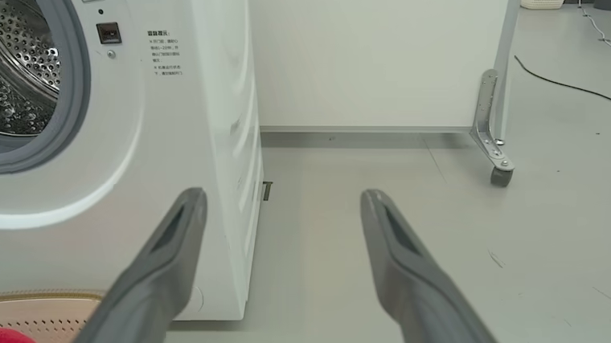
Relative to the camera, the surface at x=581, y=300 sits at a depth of sixty-eight centimetres.
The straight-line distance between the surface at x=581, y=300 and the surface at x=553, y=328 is nine centimetres.
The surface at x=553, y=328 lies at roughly sixty-four centimetres from the camera.
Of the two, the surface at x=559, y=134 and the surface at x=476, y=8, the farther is the surface at x=559, y=134.
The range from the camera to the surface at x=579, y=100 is one hundred thirty-nine centimetres.
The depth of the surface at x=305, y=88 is one hundred one centimetres.
